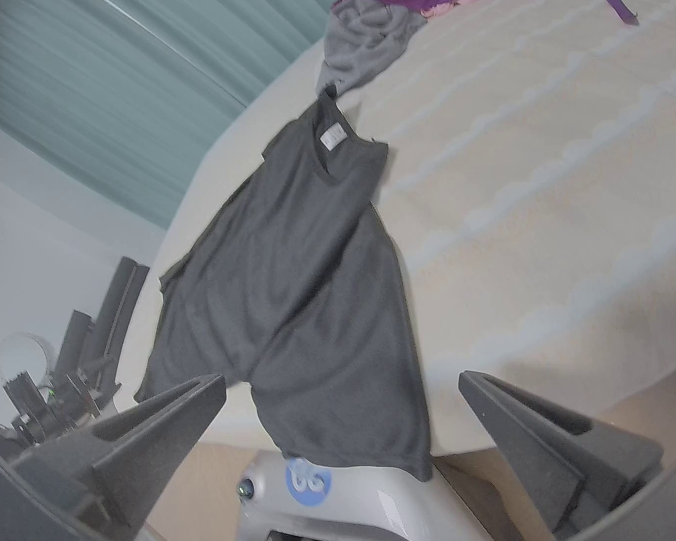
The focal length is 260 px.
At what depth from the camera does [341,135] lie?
0.975ft

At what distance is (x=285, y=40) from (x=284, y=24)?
9.8cm

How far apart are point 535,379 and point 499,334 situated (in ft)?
0.100

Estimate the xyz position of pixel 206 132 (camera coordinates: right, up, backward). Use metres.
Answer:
(-0.952, 0.978, -1.564)

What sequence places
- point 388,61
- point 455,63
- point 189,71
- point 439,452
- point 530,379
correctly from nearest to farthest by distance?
point 530,379
point 439,452
point 455,63
point 388,61
point 189,71

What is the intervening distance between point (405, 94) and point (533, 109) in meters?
0.162

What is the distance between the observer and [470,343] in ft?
0.429

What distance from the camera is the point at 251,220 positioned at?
0.368m

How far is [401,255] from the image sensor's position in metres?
0.183

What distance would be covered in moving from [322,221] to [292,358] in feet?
0.419

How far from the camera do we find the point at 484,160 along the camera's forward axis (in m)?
0.163

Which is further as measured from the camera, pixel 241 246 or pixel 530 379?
pixel 241 246

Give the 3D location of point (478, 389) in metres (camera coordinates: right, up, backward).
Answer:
(0.047, -0.041, -0.077)

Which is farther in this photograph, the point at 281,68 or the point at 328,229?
the point at 281,68

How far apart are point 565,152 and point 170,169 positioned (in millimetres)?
2358

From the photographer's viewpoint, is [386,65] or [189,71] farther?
[189,71]

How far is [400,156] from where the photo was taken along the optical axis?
0.225 m

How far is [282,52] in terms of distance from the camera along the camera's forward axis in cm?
119.6

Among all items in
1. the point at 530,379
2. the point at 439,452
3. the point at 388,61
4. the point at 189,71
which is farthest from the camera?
the point at 189,71

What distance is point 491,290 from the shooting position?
0.132m

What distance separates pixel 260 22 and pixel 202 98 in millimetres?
620

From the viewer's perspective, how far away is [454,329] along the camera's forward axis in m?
0.139

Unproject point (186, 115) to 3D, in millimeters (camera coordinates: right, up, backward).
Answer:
(-1055, 1057, -1426)
